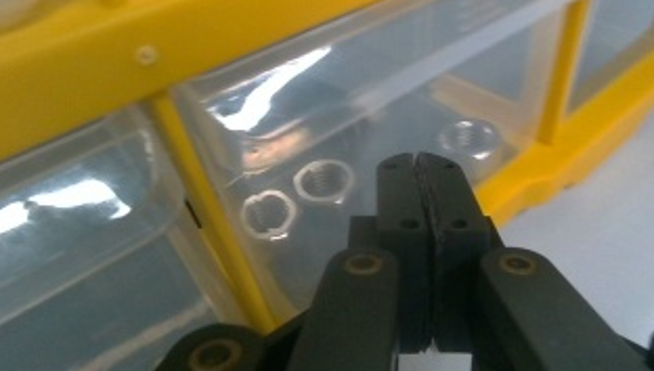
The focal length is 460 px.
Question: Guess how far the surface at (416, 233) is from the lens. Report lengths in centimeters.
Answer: Its depth is about 7.4 cm.

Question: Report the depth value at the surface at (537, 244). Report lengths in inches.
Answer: That's 6.3 in.

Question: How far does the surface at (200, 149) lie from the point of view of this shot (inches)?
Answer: It's about 2.9 in away.

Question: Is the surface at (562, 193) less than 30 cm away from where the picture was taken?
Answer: yep

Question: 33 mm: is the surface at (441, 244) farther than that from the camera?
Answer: yep

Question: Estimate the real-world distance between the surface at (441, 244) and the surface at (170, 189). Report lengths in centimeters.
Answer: 4.2 cm or so.

